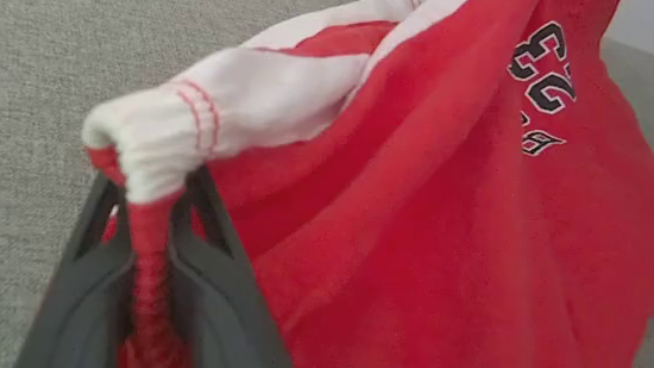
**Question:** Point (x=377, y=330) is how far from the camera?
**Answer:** About 16.3 cm

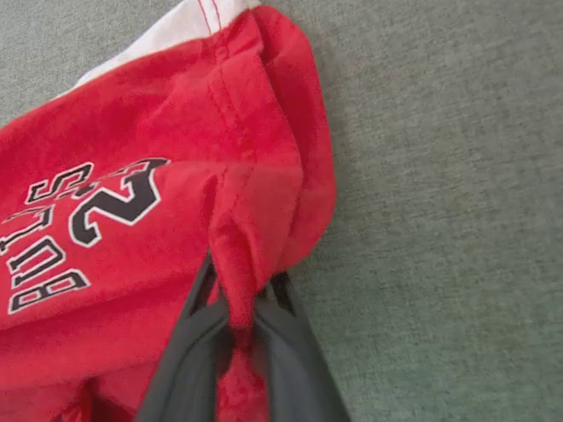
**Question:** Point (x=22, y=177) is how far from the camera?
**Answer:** About 15.4 cm

